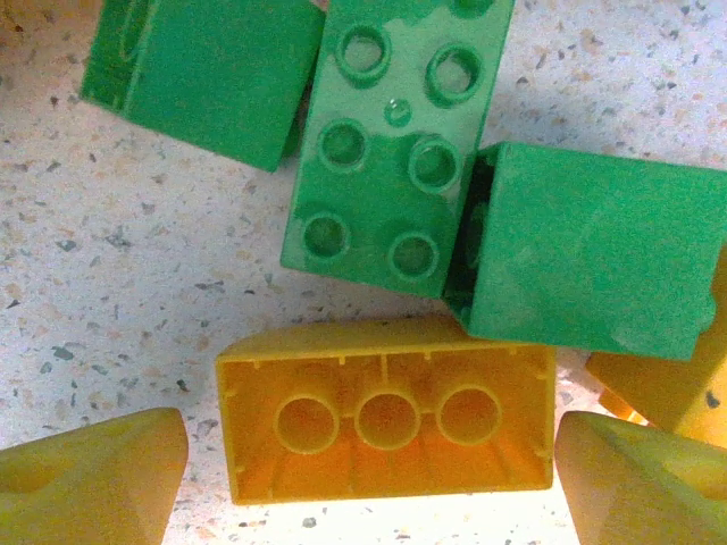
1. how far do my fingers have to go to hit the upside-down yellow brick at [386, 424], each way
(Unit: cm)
Go 0.3 centimetres right, 0.5 centimetres up and 0.2 centimetres back.
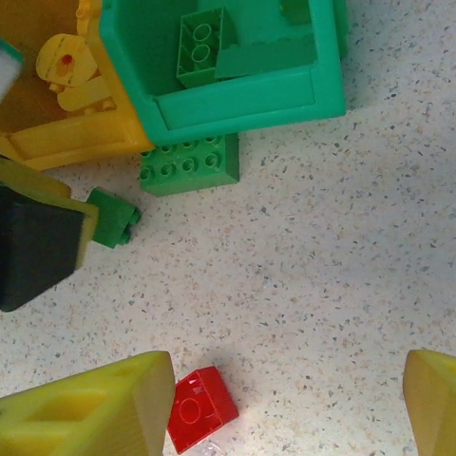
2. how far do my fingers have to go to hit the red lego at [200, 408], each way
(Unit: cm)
Go 4.5 centimetres left, 9.7 centimetres down and 6.5 centimetres forward.
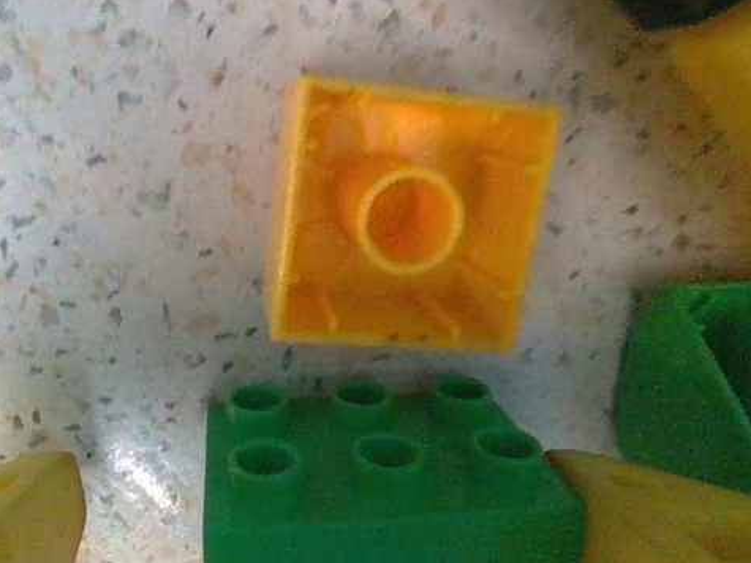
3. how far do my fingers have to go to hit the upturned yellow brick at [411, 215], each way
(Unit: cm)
Go 1.3 centimetres right, 4.0 centimetres up and 0.8 centimetres forward.
